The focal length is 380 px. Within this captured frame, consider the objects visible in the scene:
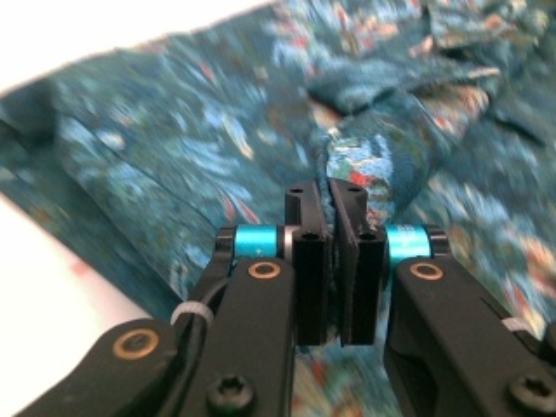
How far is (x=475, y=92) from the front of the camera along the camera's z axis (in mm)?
224

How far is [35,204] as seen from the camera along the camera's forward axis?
150mm

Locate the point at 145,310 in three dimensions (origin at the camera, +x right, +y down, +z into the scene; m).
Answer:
(-0.041, 0.032, 0.119)

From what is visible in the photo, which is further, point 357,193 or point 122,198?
point 122,198

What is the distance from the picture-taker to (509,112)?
24.1 cm

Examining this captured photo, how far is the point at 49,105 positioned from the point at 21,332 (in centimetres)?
9.9

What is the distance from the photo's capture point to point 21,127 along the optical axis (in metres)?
0.17

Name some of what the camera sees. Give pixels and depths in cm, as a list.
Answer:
- cloth (358,169): 16.0 cm

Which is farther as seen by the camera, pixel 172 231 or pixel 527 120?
pixel 527 120

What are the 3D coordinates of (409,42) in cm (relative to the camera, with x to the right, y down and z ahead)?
(9.3, -11.7, 26.2)

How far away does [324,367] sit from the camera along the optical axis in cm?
11.7

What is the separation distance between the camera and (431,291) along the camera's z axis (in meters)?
0.07

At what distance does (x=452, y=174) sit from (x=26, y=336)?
19.7 centimetres

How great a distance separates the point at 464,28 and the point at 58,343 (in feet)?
1.00

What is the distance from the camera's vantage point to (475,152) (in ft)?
0.69

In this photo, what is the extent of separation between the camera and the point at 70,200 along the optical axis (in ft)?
0.50

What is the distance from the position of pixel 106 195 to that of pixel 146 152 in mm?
27
